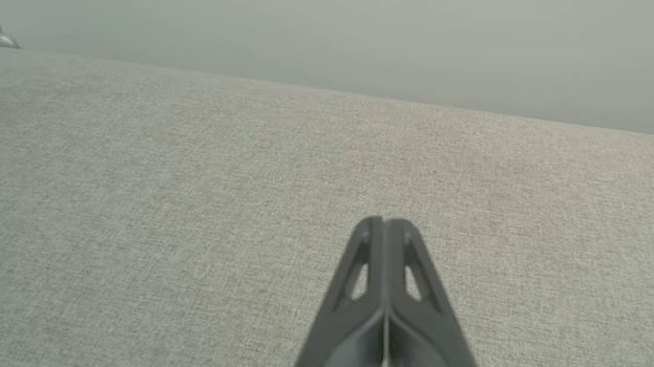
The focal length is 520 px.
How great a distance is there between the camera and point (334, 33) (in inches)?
25.23

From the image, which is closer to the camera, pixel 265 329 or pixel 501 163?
pixel 265 329

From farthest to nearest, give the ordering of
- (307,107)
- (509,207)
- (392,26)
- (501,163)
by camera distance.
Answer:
1. (392,26)
2. (307,107)
3. (501,163)
4. (509,207)

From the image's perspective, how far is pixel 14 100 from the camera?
0.416 metres

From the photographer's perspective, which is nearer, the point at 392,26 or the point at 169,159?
the point at 169,159

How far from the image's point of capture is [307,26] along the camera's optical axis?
2.126 feet

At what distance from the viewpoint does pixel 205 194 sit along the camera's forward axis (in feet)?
1.062

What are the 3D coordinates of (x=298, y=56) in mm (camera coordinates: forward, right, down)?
(677, -36, -166)

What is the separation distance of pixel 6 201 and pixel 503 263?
0.294 m

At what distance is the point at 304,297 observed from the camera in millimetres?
262

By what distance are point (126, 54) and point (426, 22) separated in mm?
442

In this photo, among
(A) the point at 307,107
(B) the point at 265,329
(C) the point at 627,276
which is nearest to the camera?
(B) the point at 265,329

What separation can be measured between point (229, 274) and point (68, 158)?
0.157 meters

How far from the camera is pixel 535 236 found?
301 mm

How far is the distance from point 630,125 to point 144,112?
539mm

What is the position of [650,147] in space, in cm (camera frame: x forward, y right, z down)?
(40.1, 26.6, -3.0)

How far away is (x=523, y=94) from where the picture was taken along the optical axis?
610mm

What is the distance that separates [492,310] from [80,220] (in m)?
0.235

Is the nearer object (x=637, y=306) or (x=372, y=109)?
(x=637, y=306)

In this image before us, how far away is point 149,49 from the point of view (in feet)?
2.457

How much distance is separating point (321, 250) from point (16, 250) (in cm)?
16.5

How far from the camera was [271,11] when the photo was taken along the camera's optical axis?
25.55 inches

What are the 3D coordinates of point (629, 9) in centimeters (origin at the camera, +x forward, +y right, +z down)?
(51.7, 32.0, -18.4)
